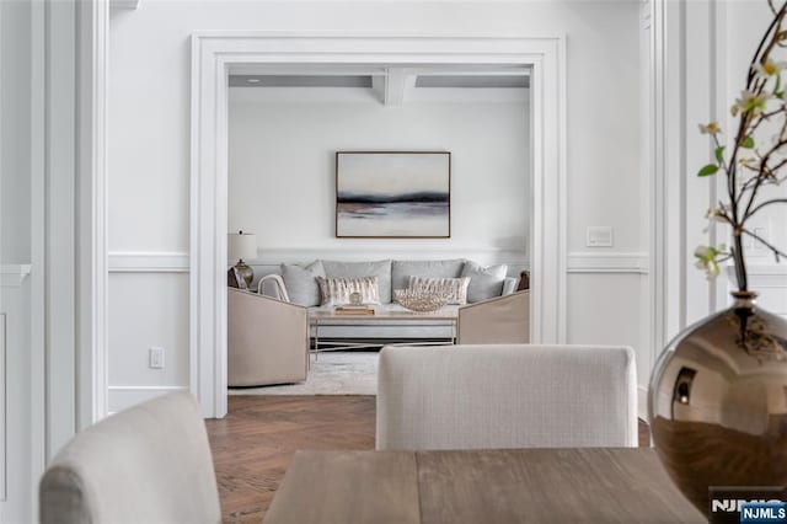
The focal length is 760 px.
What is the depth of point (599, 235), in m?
4.27
